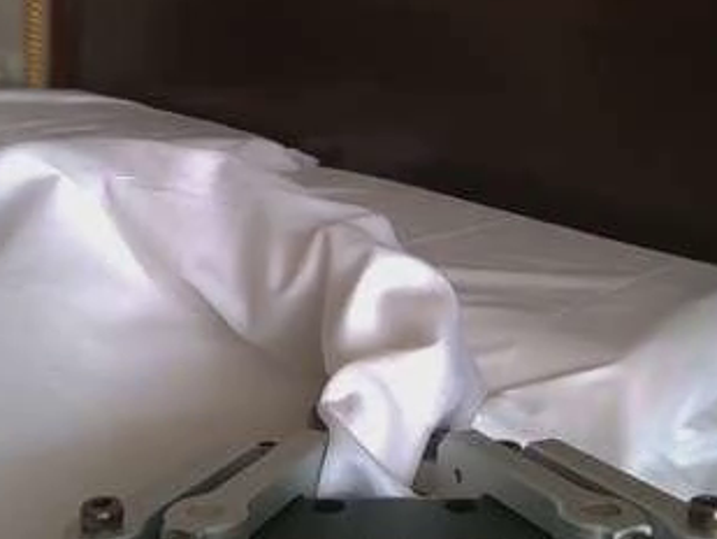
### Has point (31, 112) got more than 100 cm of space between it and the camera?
Yes.

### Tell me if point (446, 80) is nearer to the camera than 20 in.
No.

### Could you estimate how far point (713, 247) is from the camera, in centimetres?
104.2

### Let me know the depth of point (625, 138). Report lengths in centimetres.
109.3

